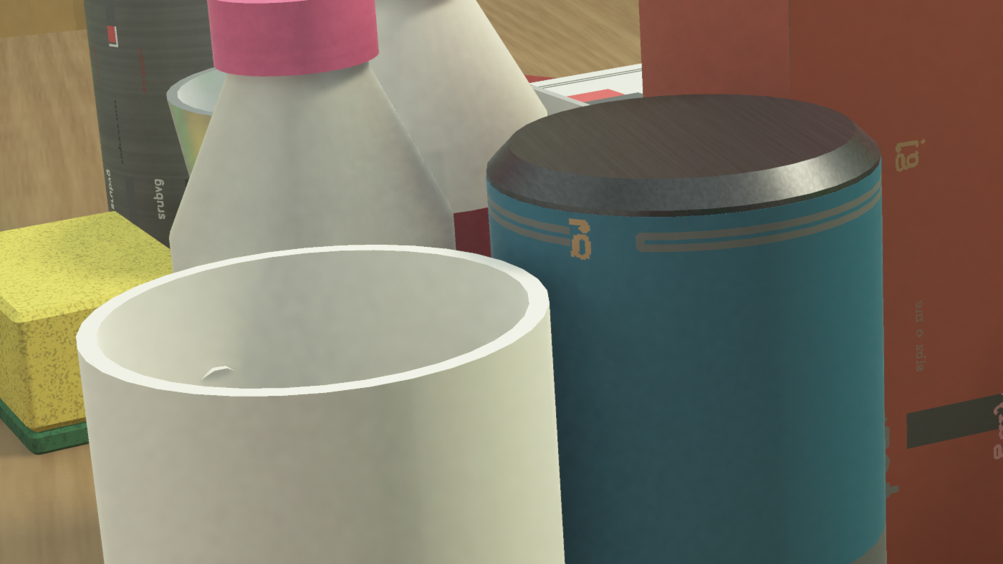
Depth to the point at <538, 409>, please. Round it.
=> 0.33 m
Which is further off, the point at <786, 249> or the point at <937, 167>?
=> the point at <937, 167>
Which is closest to the camera between the point at <653, 21> and the point at <703, 228>?
=> the point at <703, 228>
Ranking the point at <705, 24> and the point at <143, 377> by distance from the camera, which comes out farther?
=> the point at <705, 24>
Tell me how far it is between the point at <143, 377> and the point at <538, 409>. Round it.
=> 0.06 m
